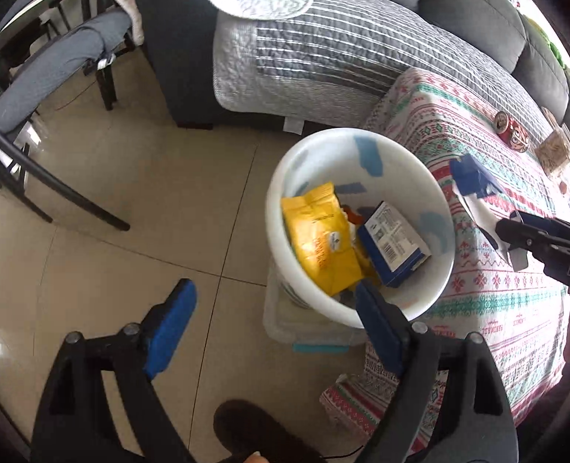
> Of the two, the tiled floor at (136, 182) and the white bucket at (428, 296), which one is farther back?
tiled floor
> Does the point at (336, 173) or the blue box at (395, 245) sit farther from the camera?
point at (336, 173)
> Where along the depth axis is the yellow bag at (321, 237), counting from the camera (m)? Leave out the unit.
0.214
> How far do you reckon the blue box at (395, 245) is from the yellow bag at (321, 237) (m)? Leave out the unit.
0.083
> Which is the closer of the two, the point at (126, 187) or the point at (299, 401)?
point at (299, 401)
> Answer this for the image: the striped grey quilt at (321, 60) closer to the camera than the point at (102, 165)? True or false?
True.
